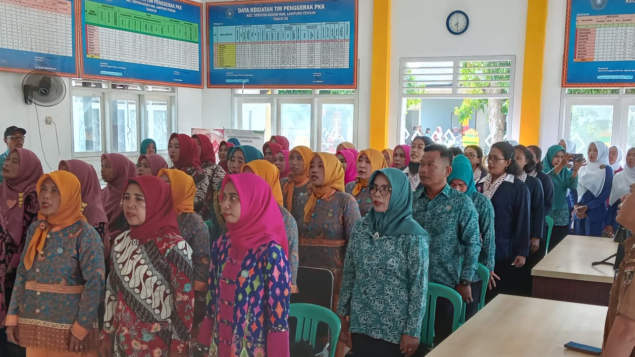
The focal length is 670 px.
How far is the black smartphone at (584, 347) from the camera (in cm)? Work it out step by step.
Edges: (564, 344), (601, 352)
Physical span across the line of sight ≈ 14.7 cm
Span in the image = √((601 - 564)² + (352 - 344)²) = 38 px
Depth = focal length · physical span / span in the image = 670 · 14.7 / 38 = 259.2 cm
